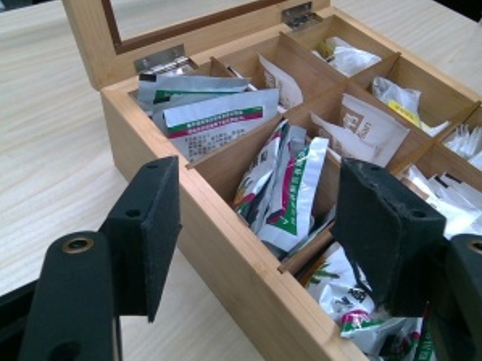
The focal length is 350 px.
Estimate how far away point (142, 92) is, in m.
0.206
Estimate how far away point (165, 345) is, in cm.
19.7
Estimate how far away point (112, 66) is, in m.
0.214
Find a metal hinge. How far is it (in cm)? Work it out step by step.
Location: (170, 62)
Edge pixels: (140, 73), (188, 57)
Span in the image = √((188 - 140)² + (73 - 57)²) = 51 px
Real span ≈ 3.6 cm
Distance from the camera = focal length · real span / span in the image = 350 · 3.6 / 51 = 24.7 cm
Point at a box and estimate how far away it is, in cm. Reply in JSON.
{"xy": [274, 26], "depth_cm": 28.2}
